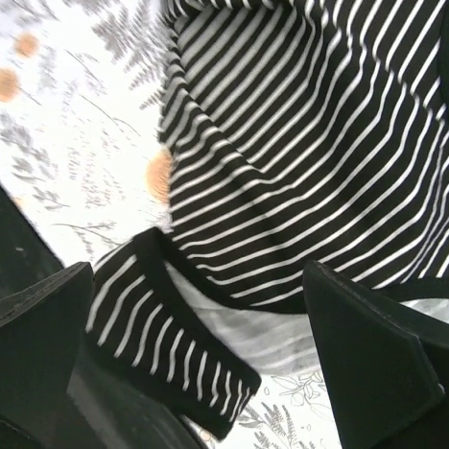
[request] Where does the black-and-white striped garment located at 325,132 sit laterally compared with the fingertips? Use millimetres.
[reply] right by 68 millimetres
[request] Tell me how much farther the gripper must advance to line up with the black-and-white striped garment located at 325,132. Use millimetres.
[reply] 85 millimetres
